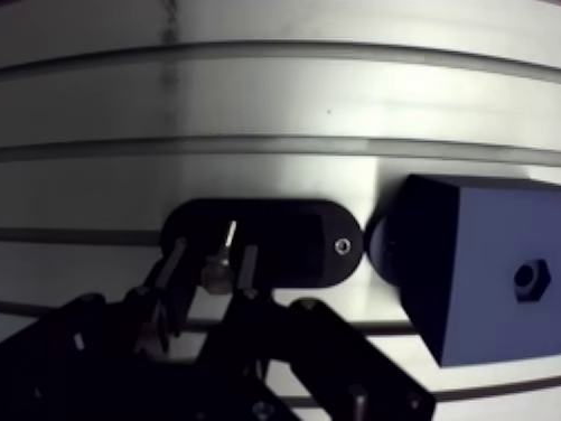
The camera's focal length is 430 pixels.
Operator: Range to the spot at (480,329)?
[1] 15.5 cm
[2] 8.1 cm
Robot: 1
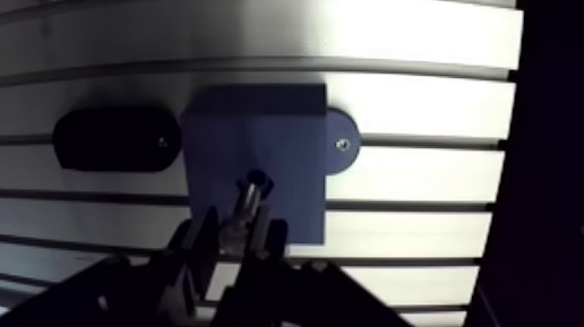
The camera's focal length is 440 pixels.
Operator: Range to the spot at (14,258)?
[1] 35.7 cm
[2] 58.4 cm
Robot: 1
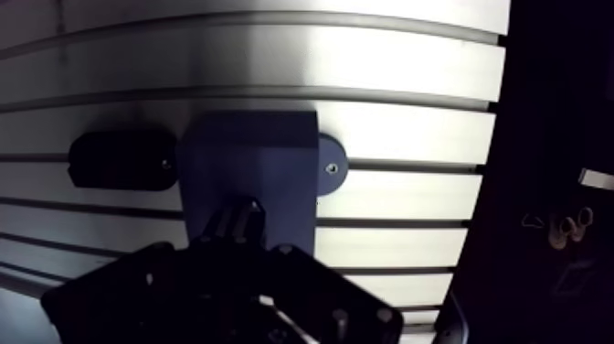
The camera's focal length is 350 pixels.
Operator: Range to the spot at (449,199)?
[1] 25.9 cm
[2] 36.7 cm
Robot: 1
